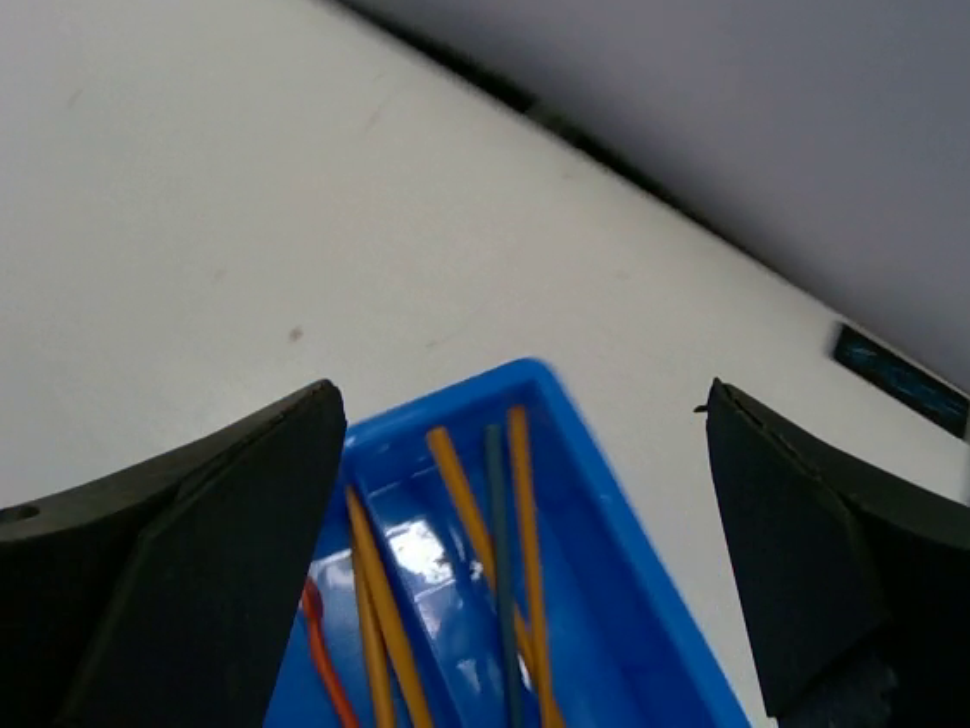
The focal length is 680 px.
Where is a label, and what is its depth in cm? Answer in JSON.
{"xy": [856, 352], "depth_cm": 46.0}
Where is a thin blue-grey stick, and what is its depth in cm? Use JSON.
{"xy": [492, 435], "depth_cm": 31.9}
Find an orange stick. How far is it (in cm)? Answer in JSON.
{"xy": [397, 642], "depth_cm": 28.7}
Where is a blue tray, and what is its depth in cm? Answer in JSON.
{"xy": [634, 666], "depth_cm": 30.6}
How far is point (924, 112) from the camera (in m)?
0.353
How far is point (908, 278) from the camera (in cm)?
43.6
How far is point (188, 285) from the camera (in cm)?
37.3
